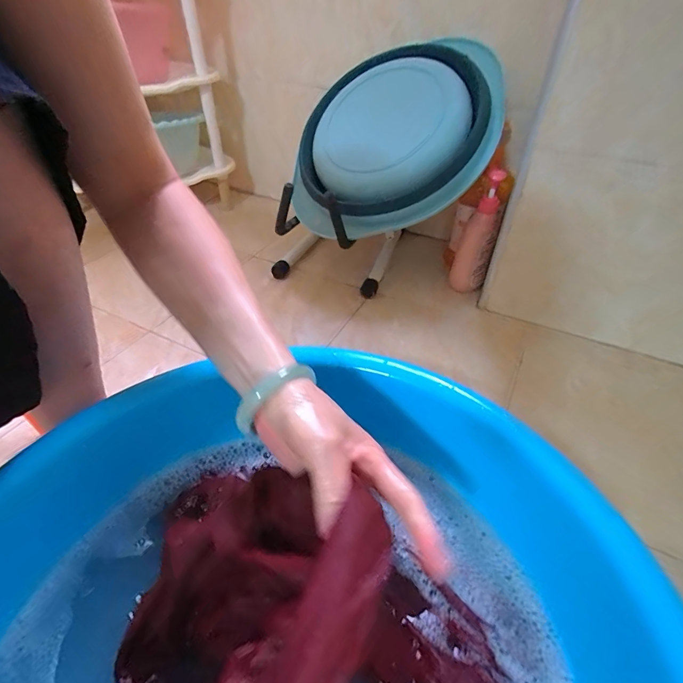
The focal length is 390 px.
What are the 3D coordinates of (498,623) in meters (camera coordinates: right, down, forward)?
(0.125, 0.226, 0.309)

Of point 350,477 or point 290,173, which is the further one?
point 290,173

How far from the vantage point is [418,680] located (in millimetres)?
281

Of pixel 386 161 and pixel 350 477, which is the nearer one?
pixel 350 477

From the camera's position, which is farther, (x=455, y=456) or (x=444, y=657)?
(x=455, y=456)

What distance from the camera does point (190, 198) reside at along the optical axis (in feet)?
1.07

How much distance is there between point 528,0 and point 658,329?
57.9cm

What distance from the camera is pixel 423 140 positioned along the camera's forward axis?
2.233 ft

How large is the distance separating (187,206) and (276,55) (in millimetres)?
750

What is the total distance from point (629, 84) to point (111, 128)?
0.55m

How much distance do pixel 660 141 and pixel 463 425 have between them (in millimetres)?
424

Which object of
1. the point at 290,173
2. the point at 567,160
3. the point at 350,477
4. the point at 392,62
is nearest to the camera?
the point at 350,477

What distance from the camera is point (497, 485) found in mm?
347

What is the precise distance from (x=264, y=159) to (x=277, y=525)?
998mm

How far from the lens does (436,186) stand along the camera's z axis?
2.119 feet

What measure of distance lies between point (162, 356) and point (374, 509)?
0.53 m

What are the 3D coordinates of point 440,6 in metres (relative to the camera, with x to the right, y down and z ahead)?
(0.177, -0.595, 0.686)

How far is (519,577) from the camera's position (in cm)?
33.1

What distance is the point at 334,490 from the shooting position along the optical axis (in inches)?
9.04

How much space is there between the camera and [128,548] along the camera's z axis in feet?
1.13

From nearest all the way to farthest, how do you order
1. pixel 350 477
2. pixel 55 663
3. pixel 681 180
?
pixel 350 477, pixel 55 663, pixel 681 180

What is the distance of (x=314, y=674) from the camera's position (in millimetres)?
179

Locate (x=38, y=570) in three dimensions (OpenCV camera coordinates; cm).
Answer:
(-25.1, 19.0, 32.0)
